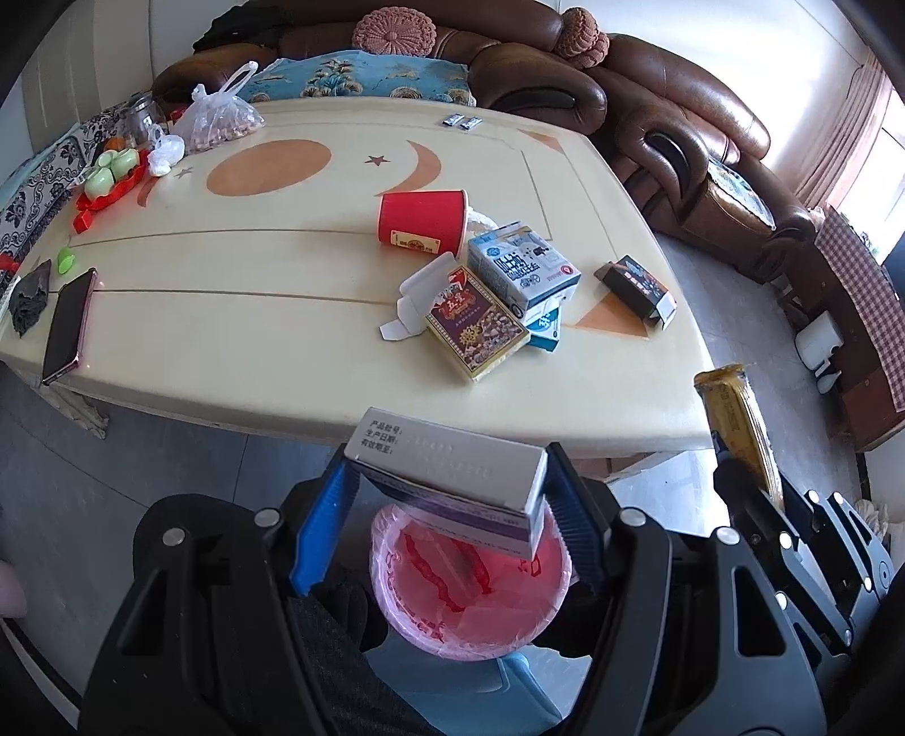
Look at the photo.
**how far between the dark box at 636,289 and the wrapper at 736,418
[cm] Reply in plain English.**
In the real scene, the dark box at 636,289 and the wrapper at 736,418 are separated by 28.7 centimetres, point to point.

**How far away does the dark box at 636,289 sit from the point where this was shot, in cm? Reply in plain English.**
Seen from the camera, the dark box at 636,289 lies at a depth of 35.5 centimetres.

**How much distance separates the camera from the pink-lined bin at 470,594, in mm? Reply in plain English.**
The distance from the camera to the pink-lined bin at 470,594 is 558 millimetres.

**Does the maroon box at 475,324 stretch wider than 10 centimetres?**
Nope.

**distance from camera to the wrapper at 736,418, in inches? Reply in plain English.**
From where the picture was taken, the wrapper at 736,418 is about 4.2 inches away.

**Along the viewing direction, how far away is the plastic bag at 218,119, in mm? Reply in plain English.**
The camera is separated from the plastic bag at 218,119 by 422 millimetres.

